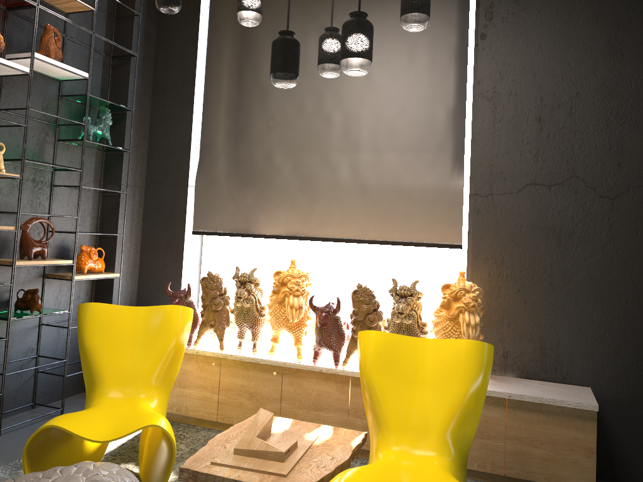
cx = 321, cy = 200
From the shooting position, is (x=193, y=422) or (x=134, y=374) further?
(x=193, y=422)

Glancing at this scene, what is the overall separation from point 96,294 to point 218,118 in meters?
1.74

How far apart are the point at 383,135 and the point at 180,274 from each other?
2023mm

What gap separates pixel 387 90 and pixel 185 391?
257cm

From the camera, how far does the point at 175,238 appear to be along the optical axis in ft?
15.2

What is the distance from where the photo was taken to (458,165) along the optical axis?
154 inches

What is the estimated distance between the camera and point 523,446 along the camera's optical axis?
9.98 feet

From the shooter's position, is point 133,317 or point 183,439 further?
point 183,439

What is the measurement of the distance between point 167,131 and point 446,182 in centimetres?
241

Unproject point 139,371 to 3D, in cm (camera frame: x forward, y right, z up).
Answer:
(310, -102, -95)

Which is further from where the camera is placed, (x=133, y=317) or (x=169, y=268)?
(x=169, y=268)

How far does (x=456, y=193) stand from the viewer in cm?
387

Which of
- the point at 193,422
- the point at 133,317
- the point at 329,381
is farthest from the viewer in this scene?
the point at 193,422

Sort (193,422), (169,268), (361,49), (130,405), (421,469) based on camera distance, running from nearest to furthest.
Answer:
(361,49) < (421,469) < (130,405) < (193,422) < (169,268)

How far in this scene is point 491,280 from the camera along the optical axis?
139 inches

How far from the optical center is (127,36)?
4.62 meters

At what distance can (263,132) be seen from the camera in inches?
174

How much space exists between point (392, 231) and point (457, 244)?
47 centimetres

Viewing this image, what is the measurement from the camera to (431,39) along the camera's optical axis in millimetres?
4035

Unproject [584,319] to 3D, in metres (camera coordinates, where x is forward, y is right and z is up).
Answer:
(3.34, 1.58, -0.71)

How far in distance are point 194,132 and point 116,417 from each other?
8.31ft

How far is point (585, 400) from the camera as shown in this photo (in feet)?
9.81

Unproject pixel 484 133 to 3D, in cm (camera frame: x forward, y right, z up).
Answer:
(363, 107, 44)
